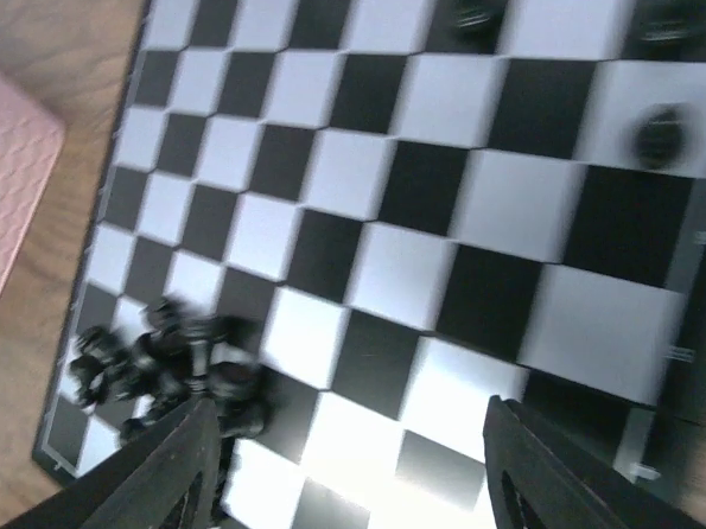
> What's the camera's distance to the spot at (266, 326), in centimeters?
18.7 cm.
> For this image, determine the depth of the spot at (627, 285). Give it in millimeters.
132 mm.
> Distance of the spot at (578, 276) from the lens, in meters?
0.137 m.
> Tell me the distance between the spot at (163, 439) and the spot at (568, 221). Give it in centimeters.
12.3 cm.
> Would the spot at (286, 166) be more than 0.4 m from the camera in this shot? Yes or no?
No.
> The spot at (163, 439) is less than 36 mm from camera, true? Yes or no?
No.
